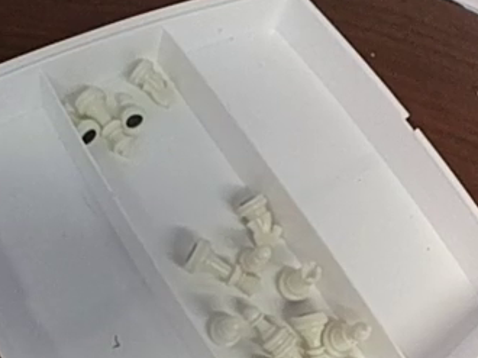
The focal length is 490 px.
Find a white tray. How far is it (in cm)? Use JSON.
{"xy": [64, 235], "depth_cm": 24.2}
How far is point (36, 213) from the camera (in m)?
0.24
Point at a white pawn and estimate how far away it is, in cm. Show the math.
Pixel: (296, 281)
Opposite edges: (278, 281), (316, 281)
Size in the image = 316 - 278 = 38 px
Actual size ≈ 2.0 cm
Distance from the camera = focal length * actual size / size in the image = 490 * 2.0 / 38 = 25.8 cm
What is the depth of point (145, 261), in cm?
22.7
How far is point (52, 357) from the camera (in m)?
0.22
